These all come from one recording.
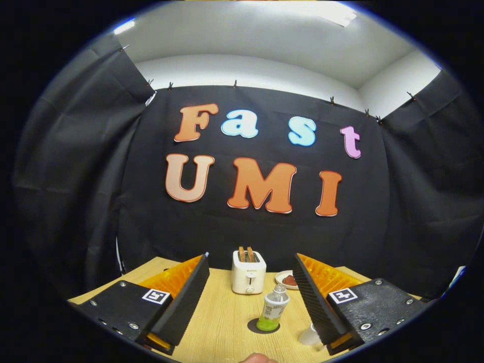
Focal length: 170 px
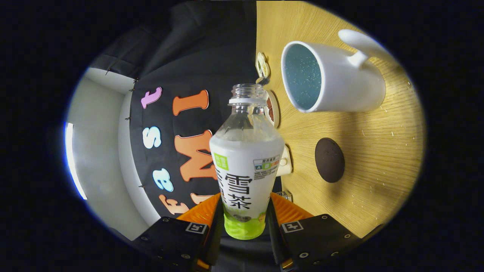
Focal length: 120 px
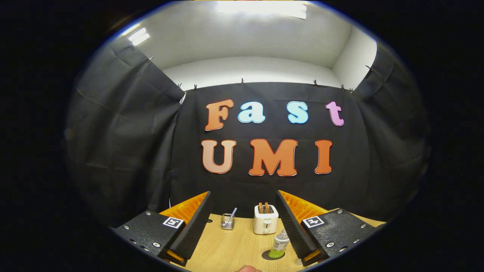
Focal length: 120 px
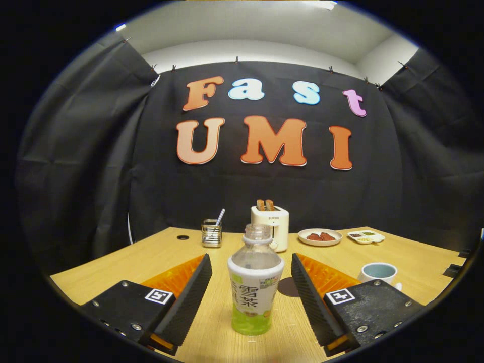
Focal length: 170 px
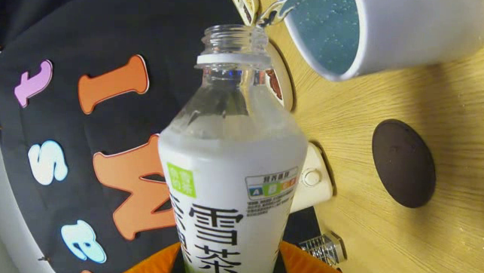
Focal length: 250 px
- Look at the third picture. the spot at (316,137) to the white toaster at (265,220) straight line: 75.9 cm
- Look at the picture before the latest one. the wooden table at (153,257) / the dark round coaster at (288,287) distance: 35.6 cm
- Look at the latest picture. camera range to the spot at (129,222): 72.5 cm
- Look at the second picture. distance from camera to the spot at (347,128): 13.7 cm
